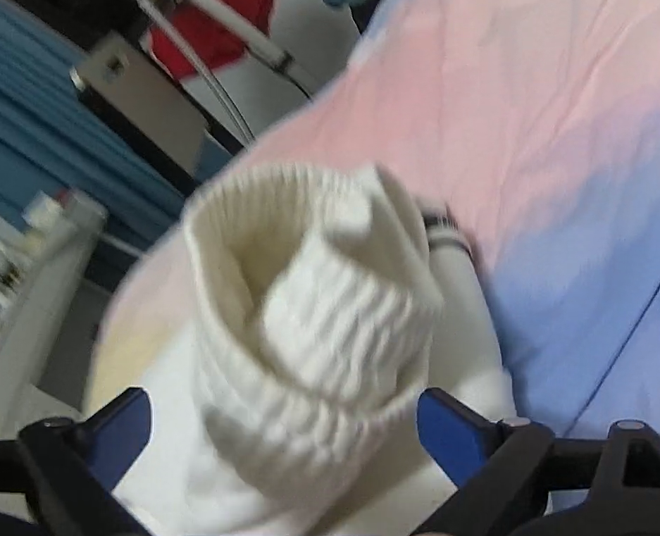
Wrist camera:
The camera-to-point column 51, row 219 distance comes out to 186 centimeters.
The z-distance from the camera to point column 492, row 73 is 41 centimeters.
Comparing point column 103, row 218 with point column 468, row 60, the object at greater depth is point column 103, row 218.
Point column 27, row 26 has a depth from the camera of 166 centimeters.
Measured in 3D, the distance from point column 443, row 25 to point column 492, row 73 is 12 centimeters.
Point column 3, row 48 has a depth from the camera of 155 centimeters.
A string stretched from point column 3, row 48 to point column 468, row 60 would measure 183 centimeters.
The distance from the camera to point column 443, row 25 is 50 centimeters.
